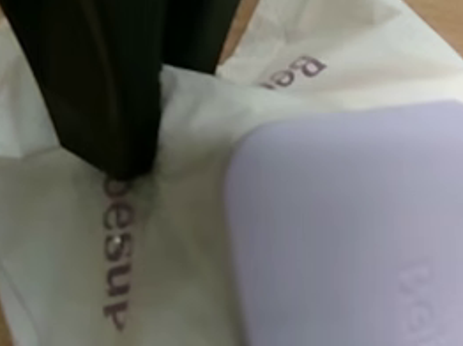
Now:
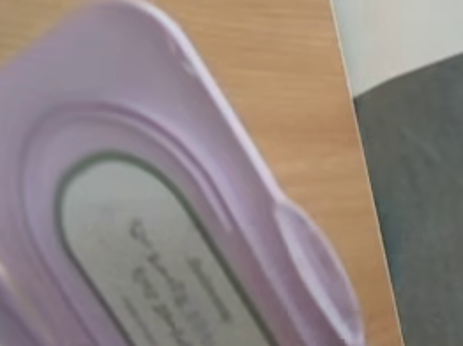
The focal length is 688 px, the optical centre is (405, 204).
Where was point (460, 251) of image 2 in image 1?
out of view
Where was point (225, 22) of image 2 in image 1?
out of view
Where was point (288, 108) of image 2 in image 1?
out of view
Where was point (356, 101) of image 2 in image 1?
out of view
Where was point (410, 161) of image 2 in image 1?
out of view
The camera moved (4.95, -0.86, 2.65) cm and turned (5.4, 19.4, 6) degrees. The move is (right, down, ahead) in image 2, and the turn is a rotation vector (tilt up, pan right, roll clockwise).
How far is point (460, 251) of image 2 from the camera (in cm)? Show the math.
Match in image 1: out of view, so can't triangulate
Depth by eye ≈ 33.7 cm
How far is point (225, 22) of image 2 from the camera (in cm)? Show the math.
Match in image 1: out of view, so can't triangulate
Depth by eye ≈ 30.2 cm
